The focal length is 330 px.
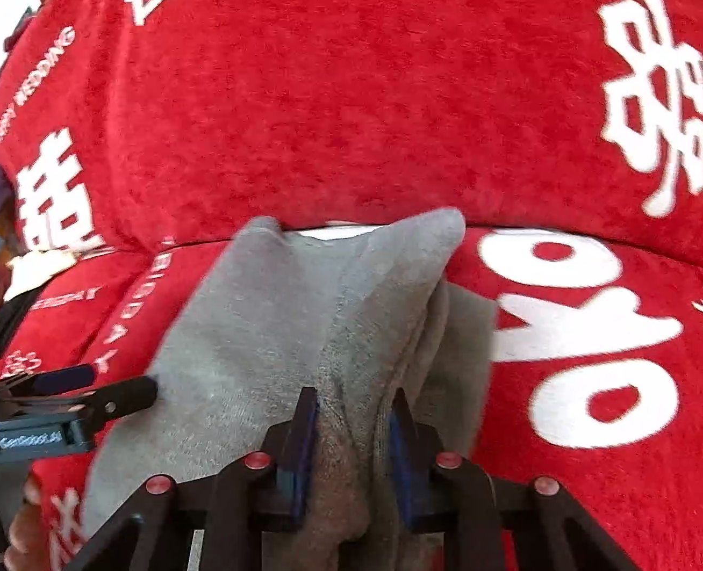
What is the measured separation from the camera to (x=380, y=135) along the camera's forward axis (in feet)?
0.76

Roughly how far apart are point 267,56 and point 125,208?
11.83 inches

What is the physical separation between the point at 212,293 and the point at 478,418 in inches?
7.70

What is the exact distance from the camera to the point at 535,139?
0.20m

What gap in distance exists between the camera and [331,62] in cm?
20.3

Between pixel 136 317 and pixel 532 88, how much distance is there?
0.44 metres

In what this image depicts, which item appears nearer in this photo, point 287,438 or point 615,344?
point 287,438

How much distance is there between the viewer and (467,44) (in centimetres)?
17.0

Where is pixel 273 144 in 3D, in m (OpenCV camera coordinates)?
(-0.064, -0.119, 0.257)

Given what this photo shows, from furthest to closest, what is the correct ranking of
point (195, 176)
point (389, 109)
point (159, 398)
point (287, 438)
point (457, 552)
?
1. point (195, 176)
2. point (389, 109)
3. point (159, 398)
4. point (287, 438)
5. point (457, 552)

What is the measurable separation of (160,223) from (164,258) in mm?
55

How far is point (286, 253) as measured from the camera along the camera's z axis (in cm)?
26.2

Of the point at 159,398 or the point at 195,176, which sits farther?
the point at 195,176

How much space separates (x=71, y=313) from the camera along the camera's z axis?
15.75 inches

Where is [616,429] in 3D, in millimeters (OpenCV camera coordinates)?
(162, 83, 139)

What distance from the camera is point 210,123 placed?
25.6 cm

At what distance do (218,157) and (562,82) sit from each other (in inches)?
11.43

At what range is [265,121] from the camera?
0.24m

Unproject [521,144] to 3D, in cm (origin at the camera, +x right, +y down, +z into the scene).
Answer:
(12.1, -10.3, 20.1)

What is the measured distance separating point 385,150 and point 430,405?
0.18 meters

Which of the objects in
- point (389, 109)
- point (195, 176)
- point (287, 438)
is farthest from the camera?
point (195, 176)

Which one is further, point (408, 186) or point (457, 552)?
point (408, 186)

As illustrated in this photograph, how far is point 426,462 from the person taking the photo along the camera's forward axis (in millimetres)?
76
